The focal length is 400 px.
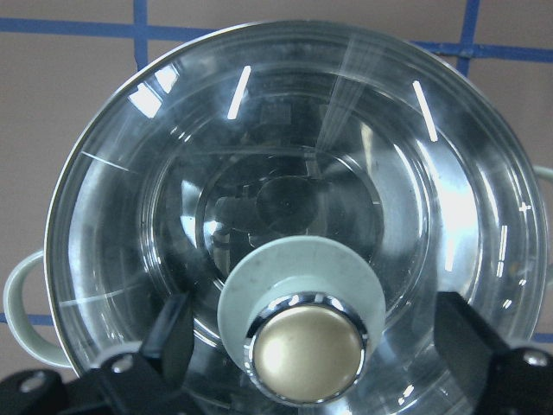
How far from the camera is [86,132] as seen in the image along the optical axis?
0.180 m

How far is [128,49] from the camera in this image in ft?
0.972

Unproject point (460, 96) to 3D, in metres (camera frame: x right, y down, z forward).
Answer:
(0.078, -0.048, 0.178)

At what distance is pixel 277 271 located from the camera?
0.493ft

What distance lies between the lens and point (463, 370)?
121 millimetres

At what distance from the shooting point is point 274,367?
13.7cm

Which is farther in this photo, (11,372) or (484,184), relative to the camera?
(11,372)

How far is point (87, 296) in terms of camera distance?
7.86 inches

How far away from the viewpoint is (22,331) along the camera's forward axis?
0.693 ft

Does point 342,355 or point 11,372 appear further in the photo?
point 11,372

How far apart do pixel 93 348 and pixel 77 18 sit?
23.2 cm

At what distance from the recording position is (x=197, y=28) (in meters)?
0.293

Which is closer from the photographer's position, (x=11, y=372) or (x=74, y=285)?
(x=74, y=285)

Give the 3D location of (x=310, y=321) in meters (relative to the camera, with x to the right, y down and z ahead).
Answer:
(0.009, 0.038, 0.134)

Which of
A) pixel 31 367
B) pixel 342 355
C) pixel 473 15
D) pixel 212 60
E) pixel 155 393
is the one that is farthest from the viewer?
pixel 31 367

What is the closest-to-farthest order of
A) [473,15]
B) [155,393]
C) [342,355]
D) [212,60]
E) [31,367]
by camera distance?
1. [155,393]
2. [342,355]
3. [212,60]
4. [473,15]
5. [31,367]

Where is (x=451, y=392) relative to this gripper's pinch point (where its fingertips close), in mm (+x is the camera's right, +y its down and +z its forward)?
(77, 59, 53)

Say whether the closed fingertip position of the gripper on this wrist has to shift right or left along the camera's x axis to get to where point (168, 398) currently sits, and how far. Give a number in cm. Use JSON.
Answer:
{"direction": "left", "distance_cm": 3.4}

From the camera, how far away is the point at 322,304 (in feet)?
0.440

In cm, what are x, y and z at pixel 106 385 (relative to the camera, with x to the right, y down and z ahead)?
(-4.0, 4.1, 9.2)

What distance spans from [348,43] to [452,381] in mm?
179

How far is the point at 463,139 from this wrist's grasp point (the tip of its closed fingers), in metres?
0.105

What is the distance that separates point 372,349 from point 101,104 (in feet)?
0.870

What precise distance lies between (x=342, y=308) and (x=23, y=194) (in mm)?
295

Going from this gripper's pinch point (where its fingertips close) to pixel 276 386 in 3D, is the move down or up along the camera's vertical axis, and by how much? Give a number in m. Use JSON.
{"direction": "down", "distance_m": 0.023}

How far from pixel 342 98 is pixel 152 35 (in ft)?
0.553
